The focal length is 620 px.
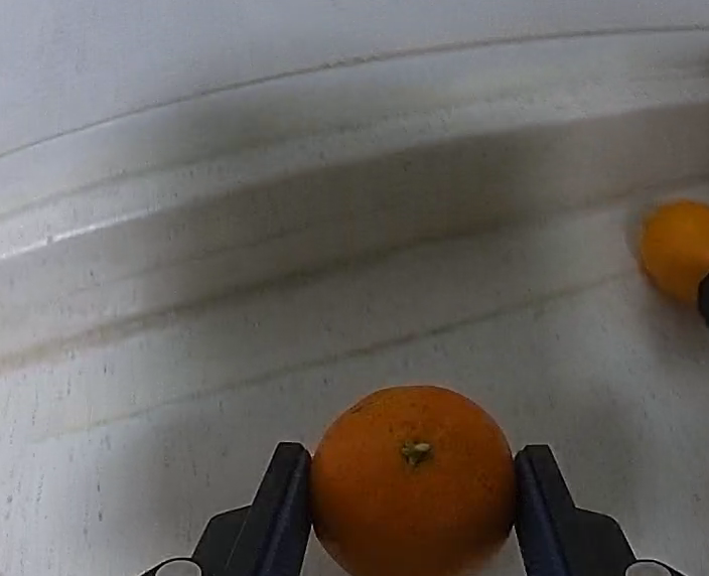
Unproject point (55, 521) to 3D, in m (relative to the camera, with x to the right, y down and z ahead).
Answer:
(-0.082, 0.062, 0.145)

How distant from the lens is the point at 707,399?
0.532ft

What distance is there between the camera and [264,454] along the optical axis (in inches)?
6.16

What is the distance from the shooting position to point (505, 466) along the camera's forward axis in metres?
0.104

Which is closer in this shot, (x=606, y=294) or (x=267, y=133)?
(x=267, y=133)

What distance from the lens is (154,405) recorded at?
6.45 inches

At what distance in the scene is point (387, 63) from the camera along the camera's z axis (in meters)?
0.148

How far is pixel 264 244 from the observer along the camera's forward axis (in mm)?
169

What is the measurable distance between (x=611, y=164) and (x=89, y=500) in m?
0.186

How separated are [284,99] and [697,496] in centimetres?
15.3

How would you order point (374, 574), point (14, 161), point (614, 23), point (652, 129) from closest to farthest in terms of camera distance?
1. point (374, 574)
2. point (14, 161)
3. point (614, 23)
4. point (652, 129)

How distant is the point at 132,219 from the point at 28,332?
0.173 ft

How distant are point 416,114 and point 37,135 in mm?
97

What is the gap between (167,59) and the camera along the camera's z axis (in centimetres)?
12.8

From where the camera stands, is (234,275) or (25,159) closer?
(25,159)

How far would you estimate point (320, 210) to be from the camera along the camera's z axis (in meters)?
0.165

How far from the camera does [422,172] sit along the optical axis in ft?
0.542

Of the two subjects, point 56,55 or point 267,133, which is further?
point 267,133

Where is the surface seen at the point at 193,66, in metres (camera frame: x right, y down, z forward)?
(-0.037, -0.050, 0.132)

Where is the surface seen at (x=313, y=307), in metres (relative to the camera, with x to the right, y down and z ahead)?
(-0.012, 0.006, 0.180)

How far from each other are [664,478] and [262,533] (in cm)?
11.8

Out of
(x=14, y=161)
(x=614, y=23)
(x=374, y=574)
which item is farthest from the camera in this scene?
(x=614, y=23)
